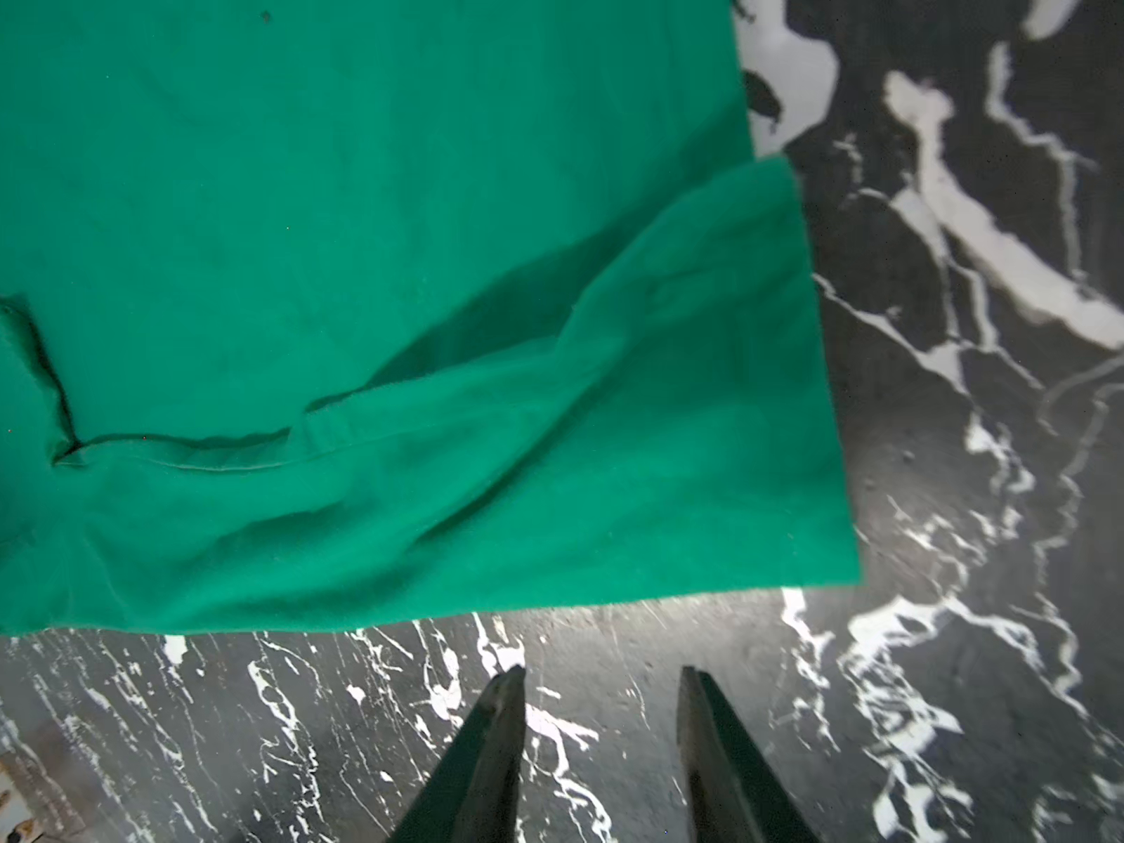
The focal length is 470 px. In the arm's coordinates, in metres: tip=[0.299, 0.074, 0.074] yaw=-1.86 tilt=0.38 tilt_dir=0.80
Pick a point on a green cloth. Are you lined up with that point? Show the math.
Green cloth: at (386, 349)
Where the gripper would land: (668, 545)
Offset right in the image ≈ -0.103 m
Offset up in the image ≈ 0.053 m
Image right, in the arm's axes = (cos(yaw), sin(yaw)) = (cos(-1.86), sin(-1.86)) = (-0.285, -0.958)
Image up, in the arm's axes = (-sin(yaw), cos(yaw)) = (0.958, -0.285)
Move = offset right × image right + offset up × image up = -0.103 × (-0.285, -0.958) + 0.053 × (0.958, -0.285) = (0.080, 0.084) m
Goal = tip + move = (0.299, 0.074) + (0.080, 0.084) = (0.379, 0.158) m
Distance to move = √(0.080² + 0.084²) = 0.116 m
Lined up (within 0.02 m)? 0.116 ≥ 0.02, so no
